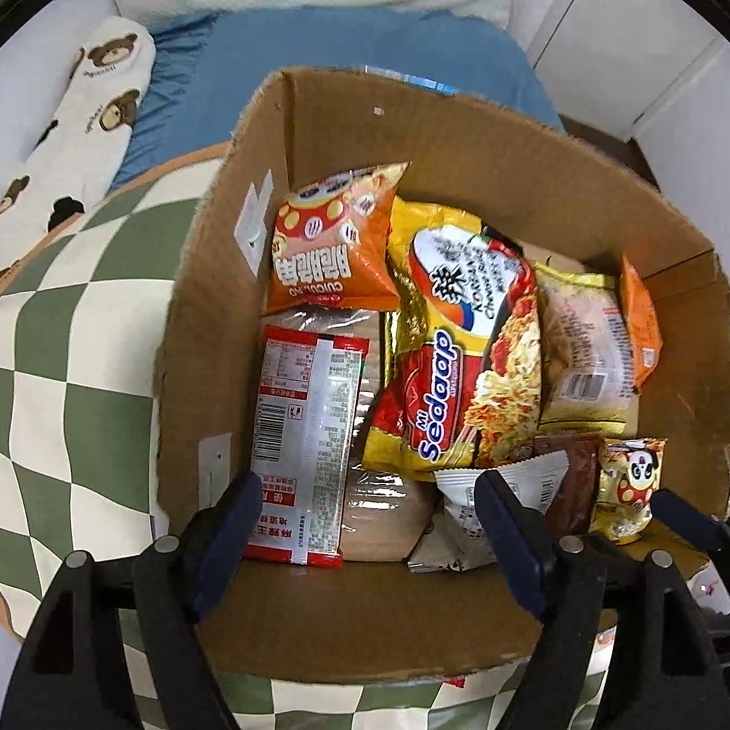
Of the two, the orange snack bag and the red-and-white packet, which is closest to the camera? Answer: orange snack bag
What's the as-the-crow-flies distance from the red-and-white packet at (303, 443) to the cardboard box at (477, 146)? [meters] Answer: 0.185
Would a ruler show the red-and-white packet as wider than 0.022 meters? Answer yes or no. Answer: Yes
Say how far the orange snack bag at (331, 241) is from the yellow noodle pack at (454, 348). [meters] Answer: 0.079
